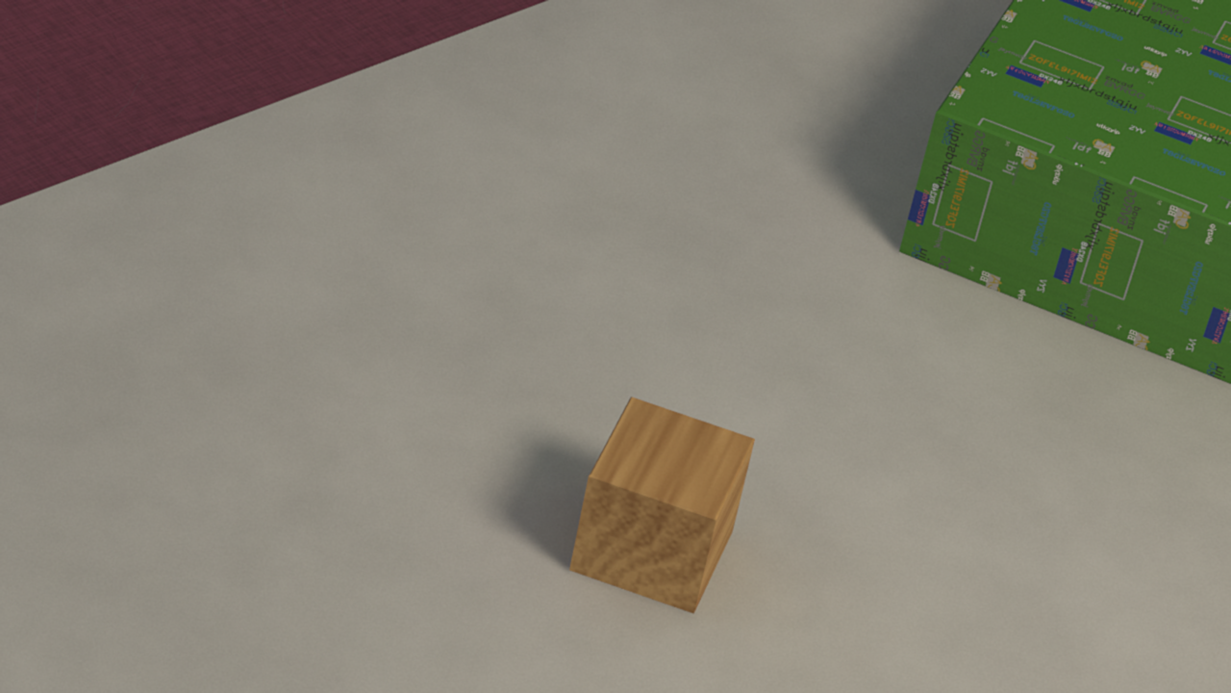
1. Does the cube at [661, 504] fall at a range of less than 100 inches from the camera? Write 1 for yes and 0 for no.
1
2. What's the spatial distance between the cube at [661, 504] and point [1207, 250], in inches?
The actual distance between the cube at [661, 504] and point [1207, 250] is close to 8.8 inches.
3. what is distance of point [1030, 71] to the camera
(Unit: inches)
From where the picture was taken, point [1030, 71] is about 46.1 inches away.
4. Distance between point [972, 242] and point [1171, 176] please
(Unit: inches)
Point [972, 242] and point [1171, 176] are 2.8 inches apart.
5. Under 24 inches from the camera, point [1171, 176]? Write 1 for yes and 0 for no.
0
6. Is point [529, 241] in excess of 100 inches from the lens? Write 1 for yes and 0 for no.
0
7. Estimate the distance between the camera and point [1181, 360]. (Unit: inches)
Point [1181, 360] lies at roughly 45.7 inches from the camera.
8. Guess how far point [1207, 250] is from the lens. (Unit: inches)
Along the camera's viewing axis, point [1207, 250] is 44.6 inches out.
